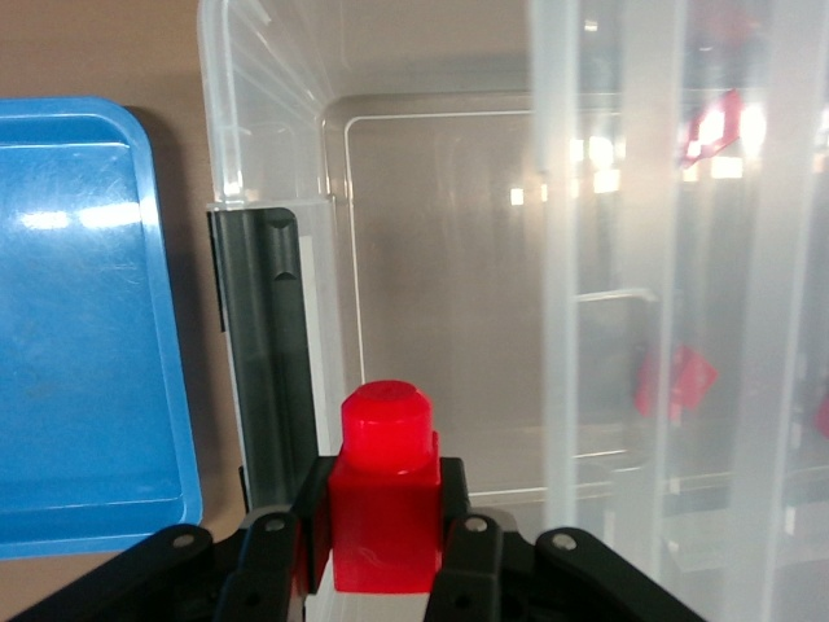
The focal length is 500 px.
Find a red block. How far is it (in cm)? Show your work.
Pixel: (386, 480)
Endpoints: (384, 381), (384, 594)
Size in pixels = 594 - 381 = 213 px
Actual size ~ 5.9 cm
Depth = focal length * actual size / size in pixels = 500 * 5.9 / 213 = 13.8 cm
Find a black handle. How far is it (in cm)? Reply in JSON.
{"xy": [264, 375], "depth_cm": 22.0}
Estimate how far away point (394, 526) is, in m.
0.14
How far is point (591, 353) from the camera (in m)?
0.41
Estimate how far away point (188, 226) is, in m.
0.37
